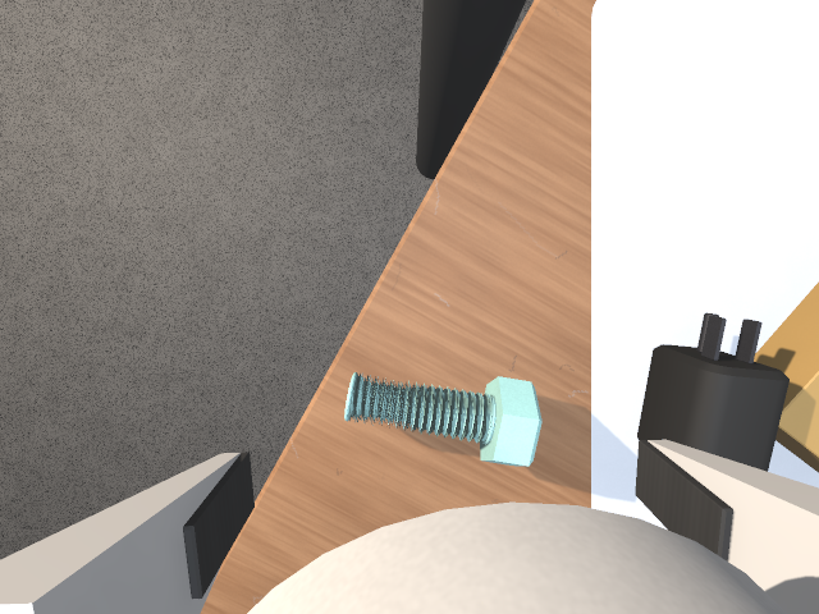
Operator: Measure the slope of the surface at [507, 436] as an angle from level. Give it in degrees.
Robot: 0
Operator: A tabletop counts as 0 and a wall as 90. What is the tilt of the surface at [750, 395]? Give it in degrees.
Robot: 0
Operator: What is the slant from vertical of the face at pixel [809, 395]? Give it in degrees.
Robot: 89
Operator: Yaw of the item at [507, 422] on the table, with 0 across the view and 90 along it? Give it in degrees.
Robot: 10
